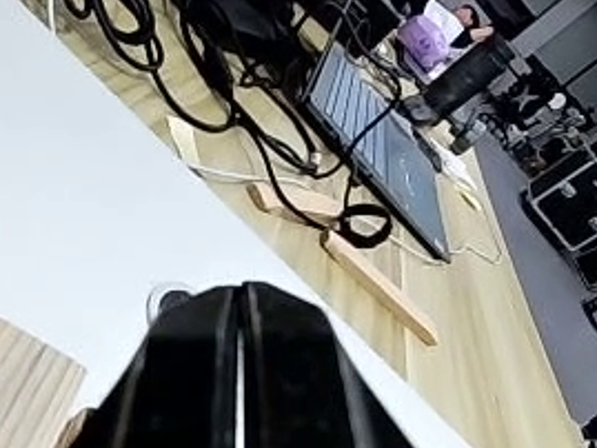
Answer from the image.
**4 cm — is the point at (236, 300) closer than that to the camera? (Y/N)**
N

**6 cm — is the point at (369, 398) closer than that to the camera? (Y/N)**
N

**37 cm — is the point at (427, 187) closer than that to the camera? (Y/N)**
N

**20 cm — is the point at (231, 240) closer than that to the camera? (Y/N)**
N

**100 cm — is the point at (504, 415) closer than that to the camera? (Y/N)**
Y

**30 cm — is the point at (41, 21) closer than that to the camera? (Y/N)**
N

